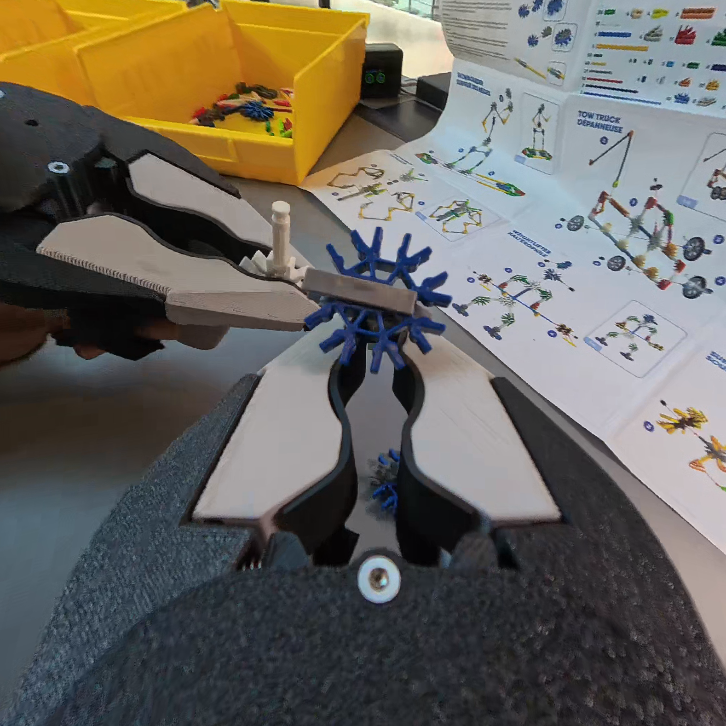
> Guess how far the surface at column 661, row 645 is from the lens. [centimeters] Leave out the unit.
4.9
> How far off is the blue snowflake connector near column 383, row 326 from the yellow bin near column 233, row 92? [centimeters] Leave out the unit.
62.4
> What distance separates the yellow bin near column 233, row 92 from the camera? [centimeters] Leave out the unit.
53.7
